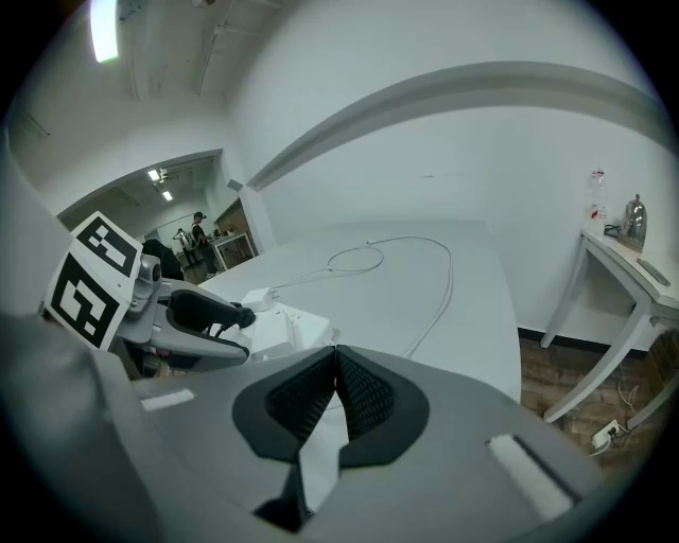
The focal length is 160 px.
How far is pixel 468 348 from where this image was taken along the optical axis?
0.16m

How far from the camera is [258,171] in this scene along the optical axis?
1.67 m

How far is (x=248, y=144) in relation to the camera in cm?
158.7

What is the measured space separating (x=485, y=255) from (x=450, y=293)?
0.21m

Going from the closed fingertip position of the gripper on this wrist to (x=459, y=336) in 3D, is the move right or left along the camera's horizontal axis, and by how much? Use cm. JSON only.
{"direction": "right", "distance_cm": 16.8}

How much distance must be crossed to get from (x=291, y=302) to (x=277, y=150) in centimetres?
161.2

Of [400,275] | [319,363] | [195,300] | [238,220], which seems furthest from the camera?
[238,220]

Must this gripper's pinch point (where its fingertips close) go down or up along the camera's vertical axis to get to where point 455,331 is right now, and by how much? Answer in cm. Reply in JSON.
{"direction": "down", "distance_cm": 3.5}

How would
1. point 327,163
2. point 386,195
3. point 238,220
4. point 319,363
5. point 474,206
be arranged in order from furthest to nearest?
point 238,220
point 327,163
point 386,195
point 474,206
point 319,363

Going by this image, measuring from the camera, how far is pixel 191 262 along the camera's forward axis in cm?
454.4

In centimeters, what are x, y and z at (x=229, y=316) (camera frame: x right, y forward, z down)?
(-14.8, 18.5, 6.5)

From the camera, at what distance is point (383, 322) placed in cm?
24.0

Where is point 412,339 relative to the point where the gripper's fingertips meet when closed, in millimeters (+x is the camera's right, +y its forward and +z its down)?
(106, 91, 45)

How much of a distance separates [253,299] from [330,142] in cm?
132.3

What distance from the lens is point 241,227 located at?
11.708 ft

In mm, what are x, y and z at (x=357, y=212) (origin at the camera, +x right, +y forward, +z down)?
(133, 1210, -441)

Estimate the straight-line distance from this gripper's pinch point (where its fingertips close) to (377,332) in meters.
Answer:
0.14

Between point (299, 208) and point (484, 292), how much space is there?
69.88 inches

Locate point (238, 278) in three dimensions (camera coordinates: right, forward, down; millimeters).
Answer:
(-421, 592, 41)

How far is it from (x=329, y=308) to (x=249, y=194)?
2.63 m

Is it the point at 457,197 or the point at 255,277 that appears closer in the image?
the point at 255,277

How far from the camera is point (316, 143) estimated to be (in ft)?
3.79

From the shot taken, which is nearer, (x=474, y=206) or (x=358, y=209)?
(x=474, y=206)

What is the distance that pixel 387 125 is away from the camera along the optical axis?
0.76 meters

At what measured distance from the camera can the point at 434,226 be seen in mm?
661

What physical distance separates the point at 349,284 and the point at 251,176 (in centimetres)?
230.3
